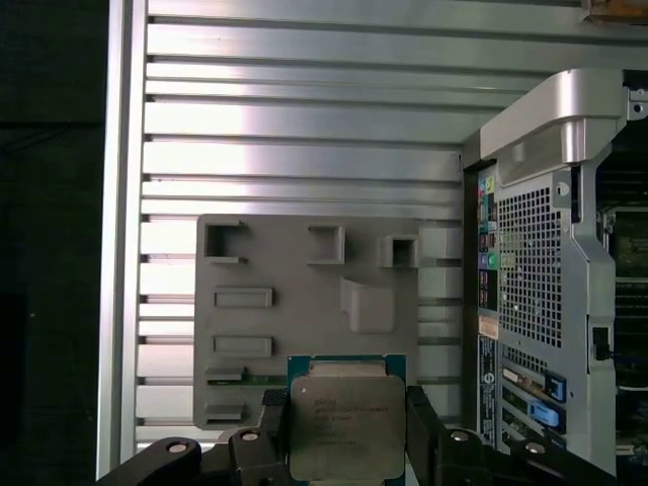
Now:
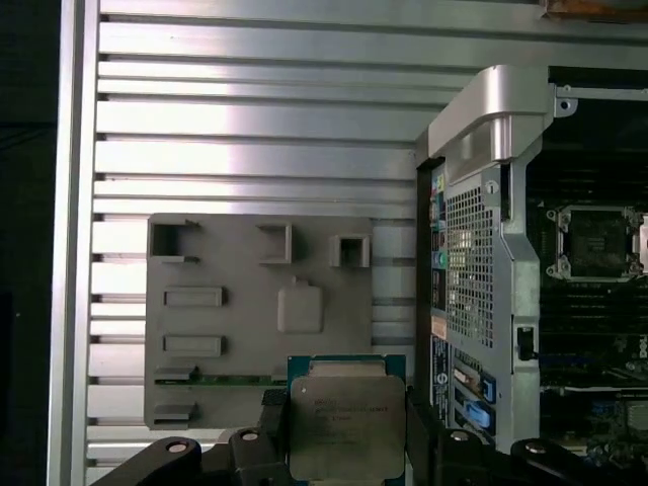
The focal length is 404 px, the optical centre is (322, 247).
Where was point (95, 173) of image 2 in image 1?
[143, 174]
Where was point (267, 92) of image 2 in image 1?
[314, 94]
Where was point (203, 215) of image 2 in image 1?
[251, 215]
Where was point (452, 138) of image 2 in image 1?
[513, 140]
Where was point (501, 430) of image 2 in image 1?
[573, 429]
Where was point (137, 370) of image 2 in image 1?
[185, 370]
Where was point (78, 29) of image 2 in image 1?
[126, 31]
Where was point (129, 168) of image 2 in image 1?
[176, 169]
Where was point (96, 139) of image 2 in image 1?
[144, 140]
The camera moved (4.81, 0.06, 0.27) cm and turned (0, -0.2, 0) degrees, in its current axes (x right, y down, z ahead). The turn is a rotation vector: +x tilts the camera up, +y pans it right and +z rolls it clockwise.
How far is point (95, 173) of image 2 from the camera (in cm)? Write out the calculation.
In image 1: (143, 174)
Lens distortion: small
Corrected for the turn = (143, 174) rotated by (0, 0.2, 0) degrees = (145, 174)
Shift in x = 145 - 95 = 50 px
Pixels from centre = 145 - 322 = -177 px
Depth = (focal length * move right - pixels from centre * move ahead) / shift = (404 * 4.81 - (-177) * 0.27) / 50 = (1943.24 - (-47.79)) / 50 = 1991.03 / 50 = 39.8 cm
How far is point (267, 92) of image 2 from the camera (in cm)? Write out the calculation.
In image 1: (314, 94)
Lens distortion: small
Corrected for the turn = (314, 94) rotated by (0, 0.2, 0) degrees = (315, 94)
Shift in x = 315 - 267 = 48 px
Pixels from centre = 315 - 322 = -7 px
Depth = (focal length * move right - pixels from centre * move ahead) / shift = (404 * 4.81 - (-7) * 0.27) / 48 = (1943.24 - (-1.89)) / 48 = 1945.13 / 48 = 40.5 cm
